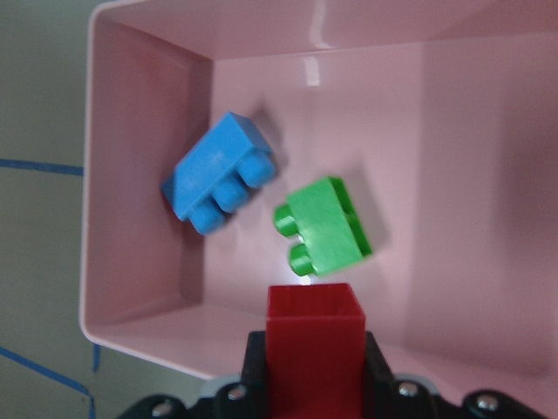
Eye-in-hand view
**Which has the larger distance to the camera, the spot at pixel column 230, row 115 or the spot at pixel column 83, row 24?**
The spot at pixel column 83, row 24.

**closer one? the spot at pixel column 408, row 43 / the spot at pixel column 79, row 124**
The spot at pixel column 408, row 43.

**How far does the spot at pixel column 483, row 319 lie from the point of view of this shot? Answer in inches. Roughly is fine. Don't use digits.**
Eleven inches.

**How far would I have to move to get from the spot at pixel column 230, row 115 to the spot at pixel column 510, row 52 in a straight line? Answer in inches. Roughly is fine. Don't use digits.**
Eight inches.

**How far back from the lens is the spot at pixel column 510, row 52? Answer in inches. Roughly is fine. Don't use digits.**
Ten inches.

